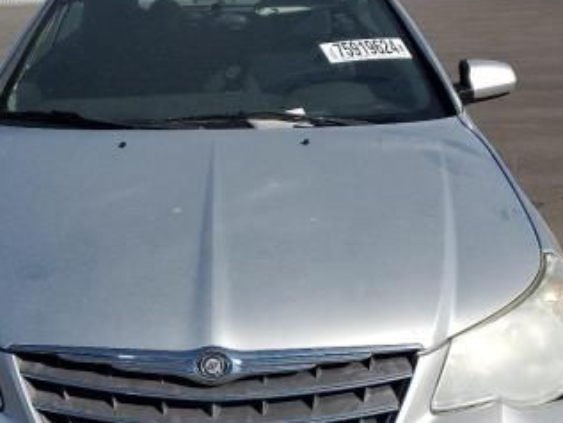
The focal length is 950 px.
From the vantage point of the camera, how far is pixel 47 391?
2069 mm

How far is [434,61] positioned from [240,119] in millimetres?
863

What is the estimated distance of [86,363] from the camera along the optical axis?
2054 mm

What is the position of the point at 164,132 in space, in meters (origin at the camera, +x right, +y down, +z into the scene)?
(-0.39, -0.26, 3.19)

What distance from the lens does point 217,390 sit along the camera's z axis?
2032 millimetres

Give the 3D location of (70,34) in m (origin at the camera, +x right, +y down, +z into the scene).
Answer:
(-0.86, -0.71, 3.87)

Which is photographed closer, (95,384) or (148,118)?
(95,384)

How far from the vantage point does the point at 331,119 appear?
132 inches

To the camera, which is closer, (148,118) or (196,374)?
(196,374)

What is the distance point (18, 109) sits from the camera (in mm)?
3466

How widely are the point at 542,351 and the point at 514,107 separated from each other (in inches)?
338

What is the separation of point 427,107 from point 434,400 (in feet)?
5.20

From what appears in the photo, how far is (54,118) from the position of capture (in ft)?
11.0

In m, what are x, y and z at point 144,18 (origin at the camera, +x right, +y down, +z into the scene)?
(-0.55, -0.78, 3.88)

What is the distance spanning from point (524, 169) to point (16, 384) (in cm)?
601

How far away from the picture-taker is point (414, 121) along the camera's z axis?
336 cm

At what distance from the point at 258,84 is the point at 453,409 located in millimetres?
1769

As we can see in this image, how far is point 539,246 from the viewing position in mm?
2538

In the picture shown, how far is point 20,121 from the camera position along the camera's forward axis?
3350 millimetres

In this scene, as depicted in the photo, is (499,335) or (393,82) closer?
(499,335)

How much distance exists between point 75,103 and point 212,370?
173cm
